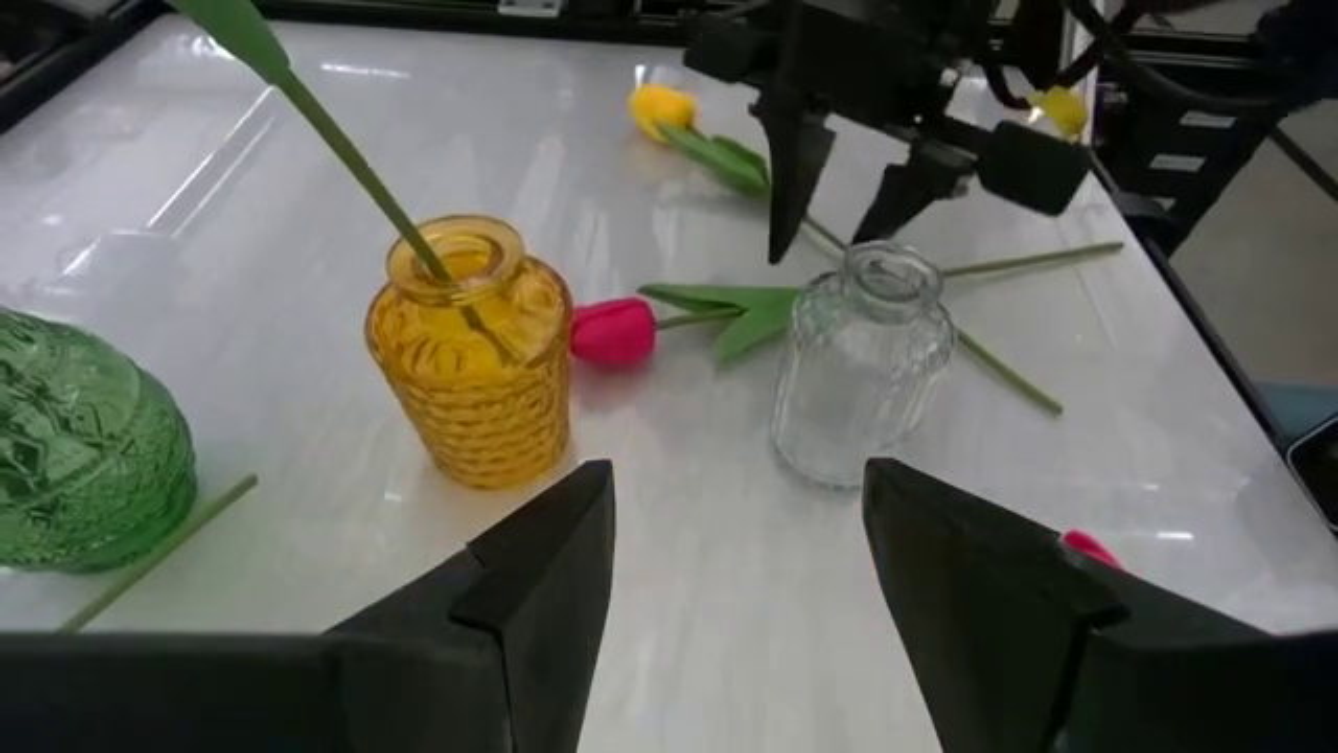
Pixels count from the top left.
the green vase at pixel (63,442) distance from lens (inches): 8.4
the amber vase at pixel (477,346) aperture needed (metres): 0.068
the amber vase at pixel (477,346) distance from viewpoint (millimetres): 227
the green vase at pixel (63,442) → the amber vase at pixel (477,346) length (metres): 0.133
